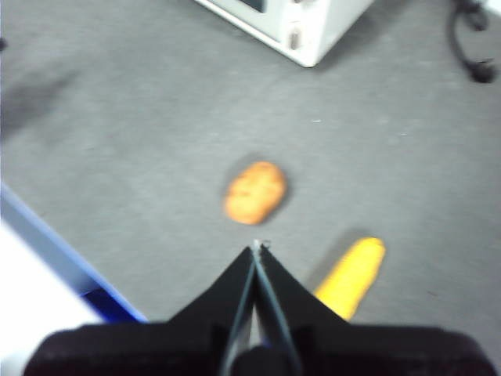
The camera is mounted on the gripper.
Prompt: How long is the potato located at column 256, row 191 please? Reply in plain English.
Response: Around 9.0 centimetres long.

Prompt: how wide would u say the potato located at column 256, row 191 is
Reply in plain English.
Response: Somewhere near 6.3 centimetres.

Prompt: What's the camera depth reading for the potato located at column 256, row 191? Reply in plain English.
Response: Its depth is about 44.4 centimetres.

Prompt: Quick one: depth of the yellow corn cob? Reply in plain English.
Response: Roughly 41.8 centimetres from the viewpoint.

